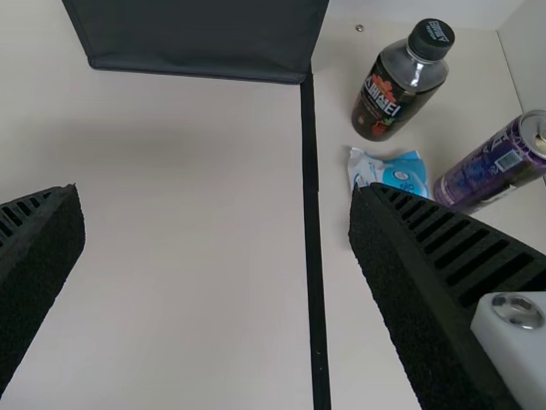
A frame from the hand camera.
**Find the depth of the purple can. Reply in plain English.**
About 39 centimeters.

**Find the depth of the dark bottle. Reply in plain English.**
About 42 centimeters.

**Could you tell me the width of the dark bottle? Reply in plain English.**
It measures about 7 centimeters.

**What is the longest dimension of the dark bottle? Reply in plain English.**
I make the dark bottle about 16 centimeters.

